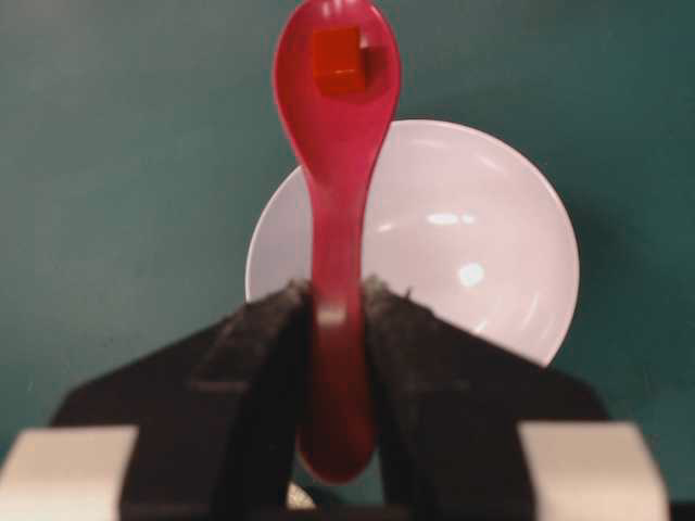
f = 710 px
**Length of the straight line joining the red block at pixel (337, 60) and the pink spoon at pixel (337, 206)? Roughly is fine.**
3 centimeters.

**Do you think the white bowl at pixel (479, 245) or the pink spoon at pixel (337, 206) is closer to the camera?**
The pink spoon.

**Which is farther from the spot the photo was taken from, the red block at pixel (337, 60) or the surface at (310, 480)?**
The surface at (310, 480).

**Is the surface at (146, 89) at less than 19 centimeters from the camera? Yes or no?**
No.

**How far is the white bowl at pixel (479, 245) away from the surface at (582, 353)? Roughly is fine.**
7 centimeters.

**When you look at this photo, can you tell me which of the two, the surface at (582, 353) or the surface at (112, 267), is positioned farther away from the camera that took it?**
The surface at (112, 267).

